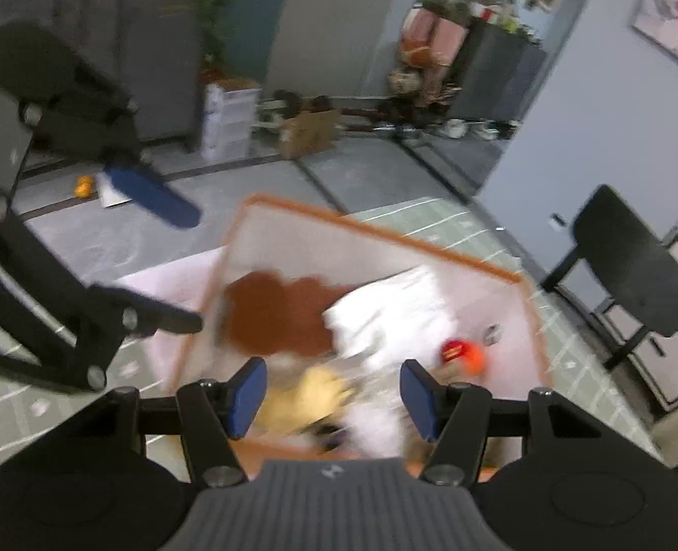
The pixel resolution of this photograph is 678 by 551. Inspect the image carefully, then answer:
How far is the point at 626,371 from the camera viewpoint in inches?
60.20

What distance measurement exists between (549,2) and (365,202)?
316.5 cm

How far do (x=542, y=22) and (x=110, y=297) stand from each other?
424.0 cm

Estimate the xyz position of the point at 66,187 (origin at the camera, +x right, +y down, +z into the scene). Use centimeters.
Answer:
(-119.3, -38.8, 131.0)

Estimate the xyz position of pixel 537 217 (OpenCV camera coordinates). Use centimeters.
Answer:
(102.5, -29.5, 174.2)

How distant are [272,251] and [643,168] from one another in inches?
67.18

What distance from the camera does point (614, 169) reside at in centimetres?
133.1

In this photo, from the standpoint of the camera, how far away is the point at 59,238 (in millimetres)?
1150

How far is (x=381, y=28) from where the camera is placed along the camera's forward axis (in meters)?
2.061

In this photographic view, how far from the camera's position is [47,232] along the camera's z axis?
45.23 inches

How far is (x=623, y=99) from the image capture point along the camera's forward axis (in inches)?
46.28

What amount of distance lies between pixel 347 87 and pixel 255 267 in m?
2.309

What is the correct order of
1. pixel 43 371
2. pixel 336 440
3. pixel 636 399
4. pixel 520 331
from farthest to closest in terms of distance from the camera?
pixel 636 399 > pixel 520 331 > pixel 336 440 > pixel 43 371

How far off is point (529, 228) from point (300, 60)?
1597mm

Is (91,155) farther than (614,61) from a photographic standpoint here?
No

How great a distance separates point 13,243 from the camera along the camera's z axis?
8.2 cm

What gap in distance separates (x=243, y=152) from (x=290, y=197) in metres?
0.359

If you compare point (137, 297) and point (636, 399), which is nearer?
point (137, 297)

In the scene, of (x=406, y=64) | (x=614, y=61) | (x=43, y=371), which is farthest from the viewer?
(x=406, y=64)

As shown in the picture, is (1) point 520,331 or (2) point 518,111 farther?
(2) point 518,111

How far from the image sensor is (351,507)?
0.045 metres

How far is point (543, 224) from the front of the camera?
1725 mm

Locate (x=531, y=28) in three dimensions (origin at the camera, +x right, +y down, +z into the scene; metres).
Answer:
(1.724, -2.195, 2.507)
